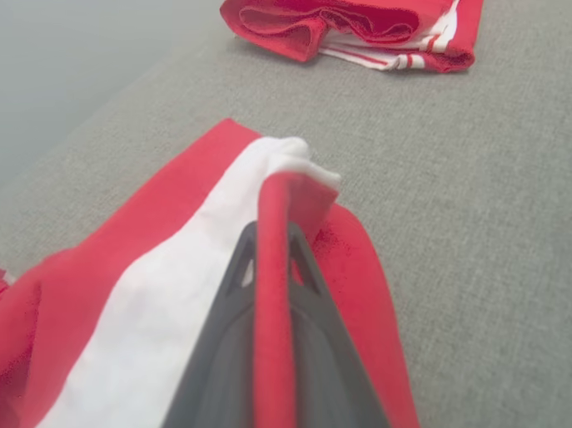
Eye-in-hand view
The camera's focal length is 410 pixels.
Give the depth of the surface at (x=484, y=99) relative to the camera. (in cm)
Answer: 24.3 cm
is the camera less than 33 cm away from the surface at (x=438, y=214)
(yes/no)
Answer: yes
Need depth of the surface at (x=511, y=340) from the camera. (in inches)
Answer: 6.4 in
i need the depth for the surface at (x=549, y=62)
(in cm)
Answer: 25.7 cm
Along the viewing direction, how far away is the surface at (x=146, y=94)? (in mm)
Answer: 333 mm
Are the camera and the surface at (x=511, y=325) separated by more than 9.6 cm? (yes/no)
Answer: yes
